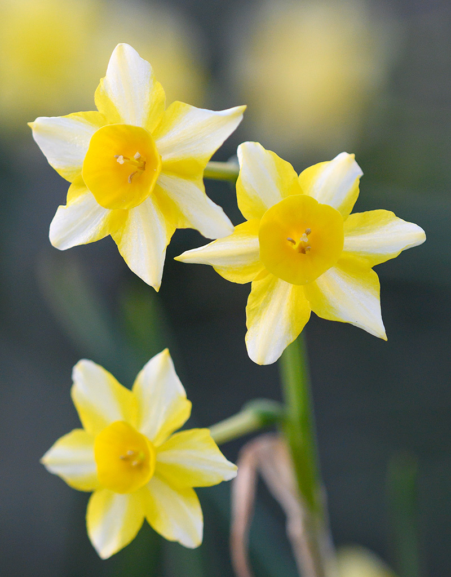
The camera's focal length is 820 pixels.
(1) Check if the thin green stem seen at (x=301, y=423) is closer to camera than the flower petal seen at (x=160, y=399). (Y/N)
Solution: N.
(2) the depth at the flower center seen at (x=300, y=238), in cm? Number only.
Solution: 12.9
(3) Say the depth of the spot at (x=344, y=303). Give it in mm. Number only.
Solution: 127
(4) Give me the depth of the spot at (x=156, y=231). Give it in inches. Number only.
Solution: 5.1
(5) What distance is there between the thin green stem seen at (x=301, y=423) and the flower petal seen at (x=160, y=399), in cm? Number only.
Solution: 3.6
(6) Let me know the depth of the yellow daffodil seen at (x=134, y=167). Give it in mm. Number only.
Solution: 137
